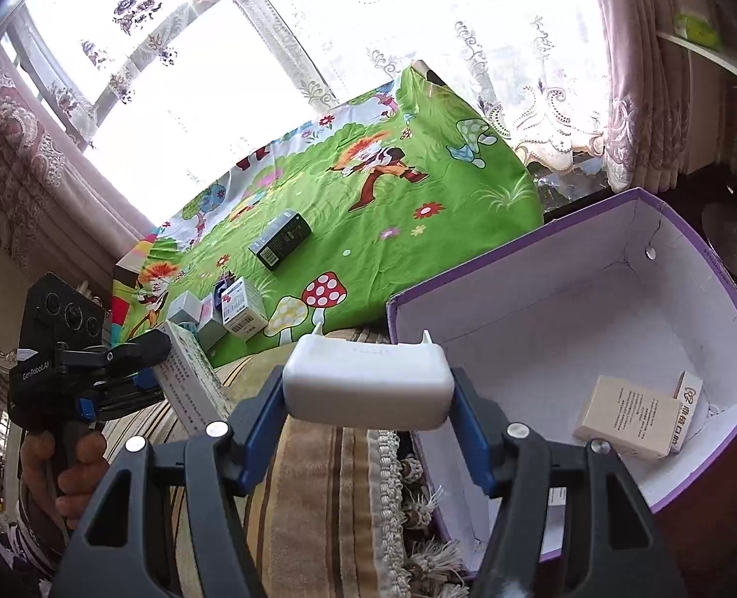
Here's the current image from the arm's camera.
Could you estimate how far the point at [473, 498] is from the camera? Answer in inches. About 8.5 in from the camera.
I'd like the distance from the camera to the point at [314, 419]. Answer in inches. 4.1 in.
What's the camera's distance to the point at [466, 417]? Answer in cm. Estimated at 8.8 cm.
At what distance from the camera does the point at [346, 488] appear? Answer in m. Looks like 0.129 m.
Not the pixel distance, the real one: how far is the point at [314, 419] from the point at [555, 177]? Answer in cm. Somewhere around 111.2 cm.
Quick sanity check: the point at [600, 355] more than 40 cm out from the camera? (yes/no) no
